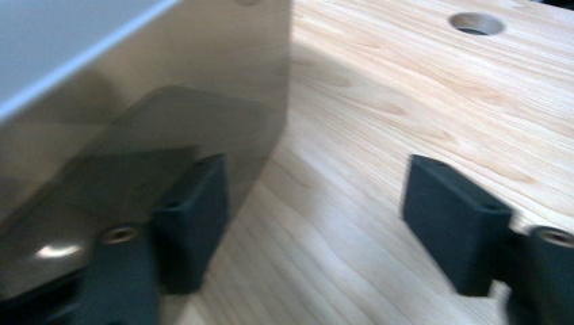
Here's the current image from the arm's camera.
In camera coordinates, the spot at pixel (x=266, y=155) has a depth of 18.3 centimetres.
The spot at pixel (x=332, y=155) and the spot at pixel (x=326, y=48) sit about 13.3 centimetres from each other.
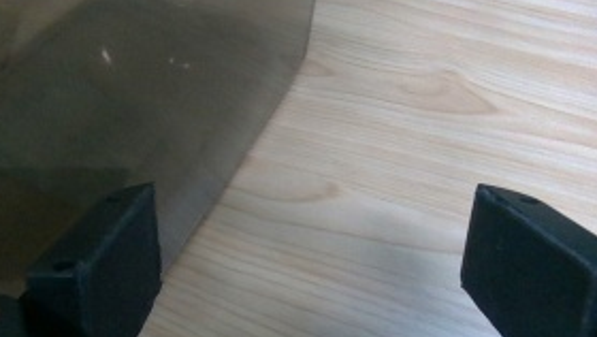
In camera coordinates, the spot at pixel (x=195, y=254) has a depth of 14.6 centimetres.
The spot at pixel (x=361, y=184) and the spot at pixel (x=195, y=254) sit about 6.3 centimetres from each other.
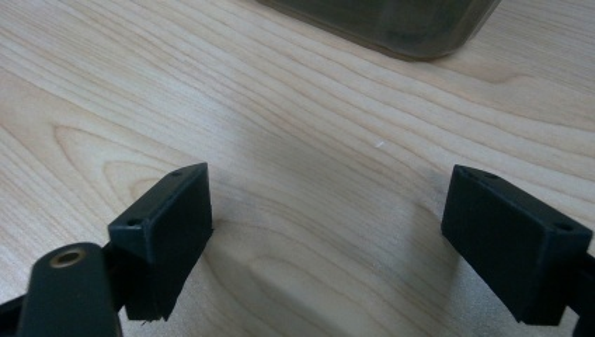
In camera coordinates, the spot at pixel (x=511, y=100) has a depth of 12.7 centimetres.
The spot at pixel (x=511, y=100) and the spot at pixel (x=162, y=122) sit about 14.5 centimetres from each other.
